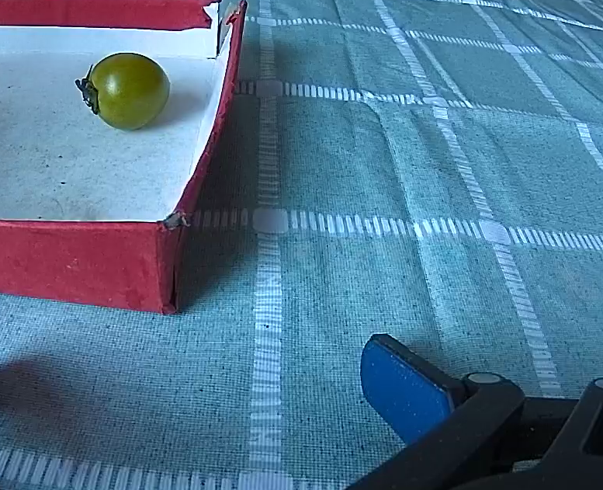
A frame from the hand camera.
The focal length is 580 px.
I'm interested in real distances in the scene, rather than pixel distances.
Input: Kindly provide the distance between the point at (407, 287) and the point at (580, 212).
Output: 105 mm
Input: Estimate how far from the lens the point at (207, 425) is.
Output: 139 mm
Input: camera to the point at (226, 442) distance pls
Output: 136 mm
